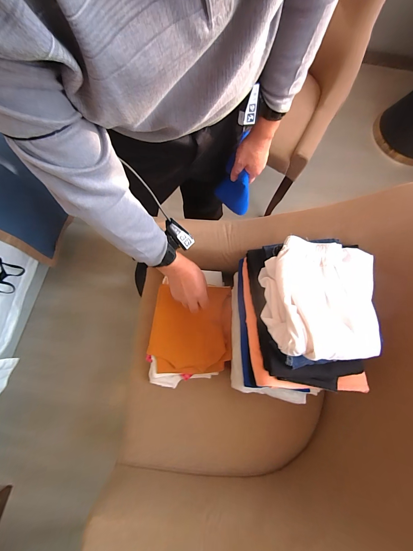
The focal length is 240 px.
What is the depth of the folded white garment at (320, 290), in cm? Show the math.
Edges: (316, 242), (316, 361)
Physical size ≈ 22.3 cm
Size in pixels = 361 − 242 = 119 px
Depth = focal length × physical size ÷ size in pixels = 240 × 22.3 ÷ 119 = 45.0 cm
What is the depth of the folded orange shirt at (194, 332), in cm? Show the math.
Edges: (166, 284), (166, 373)
Physical size ≈ 24.4 cm
Size in pixels = 373 − 284 = 89 px
Depth = focal length × physical size ÷ size in pixels = 240 × 24.4 ÷ 89 = 65.8 cm
